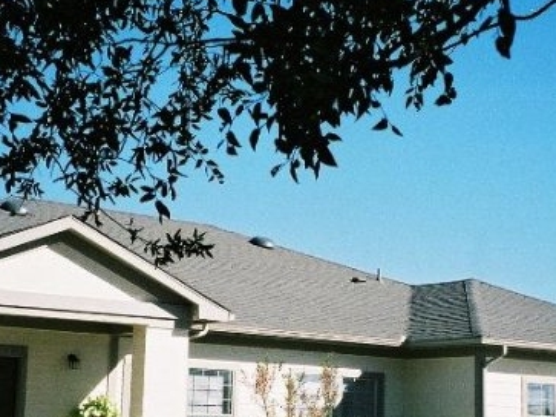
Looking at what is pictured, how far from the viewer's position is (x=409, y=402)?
23.4 metres

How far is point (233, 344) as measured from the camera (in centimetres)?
2119

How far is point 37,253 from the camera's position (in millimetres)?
17602

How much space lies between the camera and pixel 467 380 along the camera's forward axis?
22.2 m

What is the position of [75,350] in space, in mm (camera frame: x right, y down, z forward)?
(-3414, 2392, 19548)

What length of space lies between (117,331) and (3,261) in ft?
10.2

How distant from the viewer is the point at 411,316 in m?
25.0

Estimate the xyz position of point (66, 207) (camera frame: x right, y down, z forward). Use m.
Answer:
(-4.49, -0.01, 24.74)

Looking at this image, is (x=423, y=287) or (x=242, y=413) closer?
(x=242, y=413)

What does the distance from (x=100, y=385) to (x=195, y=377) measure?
6.21 ft

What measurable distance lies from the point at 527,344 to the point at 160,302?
25.4ft

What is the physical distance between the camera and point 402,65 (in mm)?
7002

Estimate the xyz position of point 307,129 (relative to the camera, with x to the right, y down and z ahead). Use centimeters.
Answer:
(17, -46, 682)

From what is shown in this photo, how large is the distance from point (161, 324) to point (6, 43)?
35.1ft

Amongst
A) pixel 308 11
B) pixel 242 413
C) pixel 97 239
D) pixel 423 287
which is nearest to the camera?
pixel 308 11

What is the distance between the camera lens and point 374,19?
7128 mm

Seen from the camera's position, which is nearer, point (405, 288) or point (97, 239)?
point (97, 239)

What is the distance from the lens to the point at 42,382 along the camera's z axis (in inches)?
753

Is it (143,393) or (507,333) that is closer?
(143,393)

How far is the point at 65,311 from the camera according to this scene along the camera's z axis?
1752 centimetres

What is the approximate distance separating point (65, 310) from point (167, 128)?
907 centimetres

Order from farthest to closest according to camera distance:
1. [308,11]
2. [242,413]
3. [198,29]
[242,413] → [198,29] → [308,11]

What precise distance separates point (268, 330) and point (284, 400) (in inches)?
56.4
